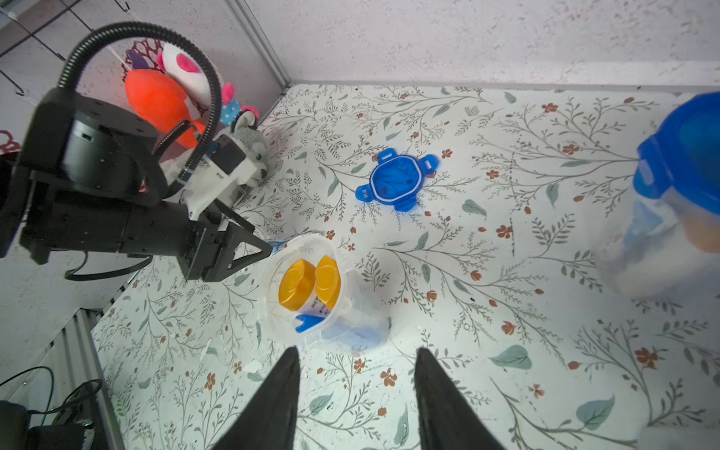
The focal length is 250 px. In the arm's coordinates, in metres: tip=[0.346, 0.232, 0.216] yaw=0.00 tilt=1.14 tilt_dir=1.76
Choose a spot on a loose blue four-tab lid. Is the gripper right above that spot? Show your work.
Loose blue four-tab lid: at (397, 181)
Where the gripper would land: (436, 398)
Gap right in the image ≈ -0.012 m
Gap up in the image ≈ 0.264 m
Image right, in the arm's axes = (cos(yaw), sin(yaw)) = (cos(0.00), sin(0.00)) = (1.000, 0.000)
Image up, in the arm's axes = (-sin(yaw), cos(yaw)) = (0.000, 1.000)
Move = gap right × image right + gap up × image up = -0.012 × (1.000, 0.000) + 0.264 × (0.000, 1.000) = (-0.012, 0.264) m
Target = tip + move = (0.346, 0.232) + (-0.012, 0.264) = (0.334, 0.496) m
Distance to move = √((-0.012)² + 0.264²) = 0.264 m
Lined up (within 0.02 m)? 0.264 ≥ 0.02, so no
